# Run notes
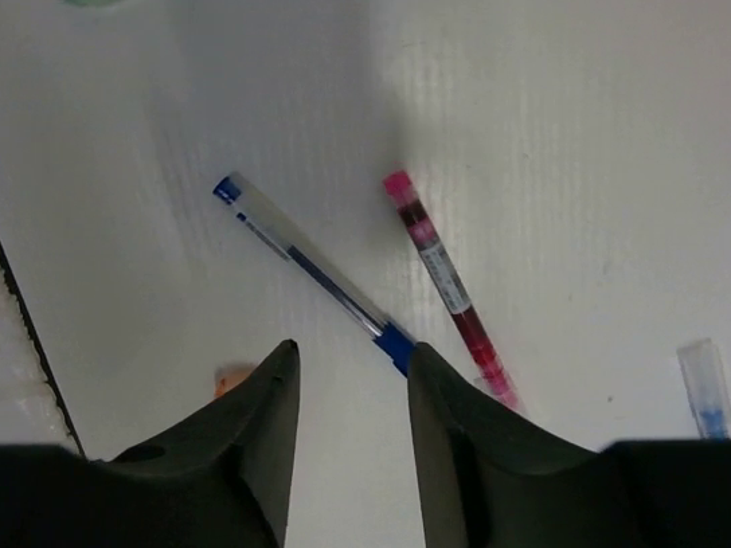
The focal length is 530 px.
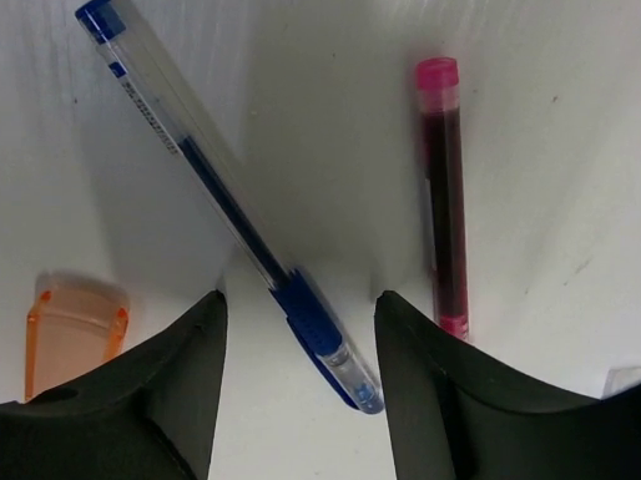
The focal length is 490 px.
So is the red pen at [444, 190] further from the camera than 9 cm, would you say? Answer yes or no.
yes
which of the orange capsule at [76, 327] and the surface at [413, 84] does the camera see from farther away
the orange capsule at [76, 327]
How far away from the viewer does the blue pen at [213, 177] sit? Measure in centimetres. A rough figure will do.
13 cm
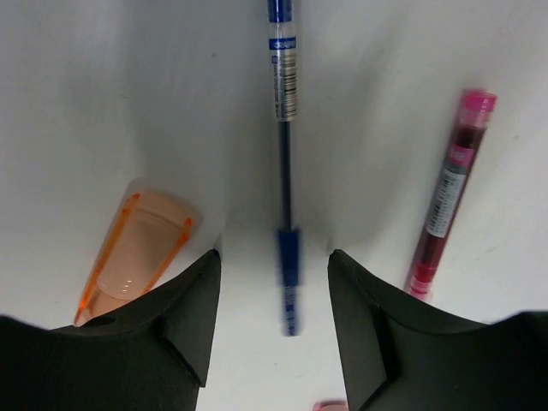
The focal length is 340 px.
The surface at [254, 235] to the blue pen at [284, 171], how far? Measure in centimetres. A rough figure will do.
3 cm
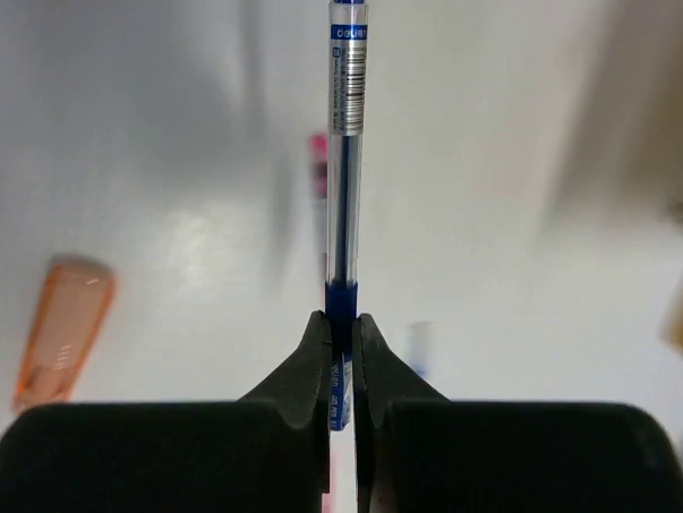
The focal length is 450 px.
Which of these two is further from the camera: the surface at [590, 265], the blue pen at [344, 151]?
the surface at [590, 265]
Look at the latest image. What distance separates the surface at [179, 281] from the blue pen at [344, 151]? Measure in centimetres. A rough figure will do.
14 cm
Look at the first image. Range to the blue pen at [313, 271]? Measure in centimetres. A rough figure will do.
20 cm
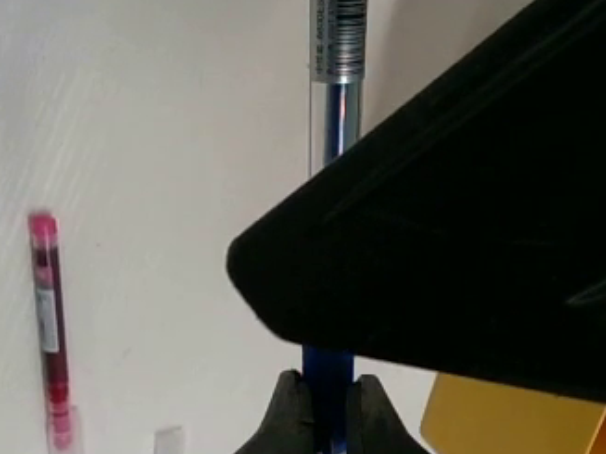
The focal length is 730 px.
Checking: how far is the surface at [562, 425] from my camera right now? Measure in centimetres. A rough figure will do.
28 cm
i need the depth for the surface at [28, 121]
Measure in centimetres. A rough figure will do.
28 cm
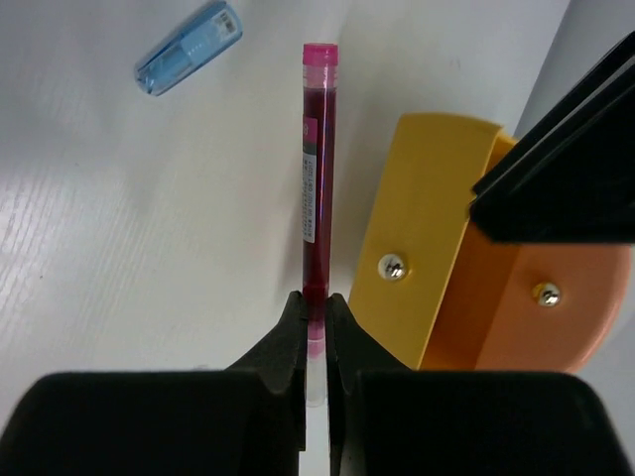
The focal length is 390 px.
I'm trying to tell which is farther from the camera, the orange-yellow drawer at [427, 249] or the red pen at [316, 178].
the orange-yellow drawer
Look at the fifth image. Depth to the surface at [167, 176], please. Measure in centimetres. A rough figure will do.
32 cm
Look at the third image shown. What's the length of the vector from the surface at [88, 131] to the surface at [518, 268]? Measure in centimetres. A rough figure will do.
20 cm
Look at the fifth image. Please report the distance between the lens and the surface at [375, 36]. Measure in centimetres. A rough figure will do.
36 cm
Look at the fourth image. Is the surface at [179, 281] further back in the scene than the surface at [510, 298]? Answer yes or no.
no
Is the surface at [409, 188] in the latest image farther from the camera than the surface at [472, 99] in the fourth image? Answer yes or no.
yes
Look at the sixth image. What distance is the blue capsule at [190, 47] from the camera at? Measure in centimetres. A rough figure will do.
26 cm
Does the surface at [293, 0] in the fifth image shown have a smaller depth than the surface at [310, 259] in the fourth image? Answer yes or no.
no
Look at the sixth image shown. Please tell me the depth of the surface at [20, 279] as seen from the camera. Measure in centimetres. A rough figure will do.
25 cm
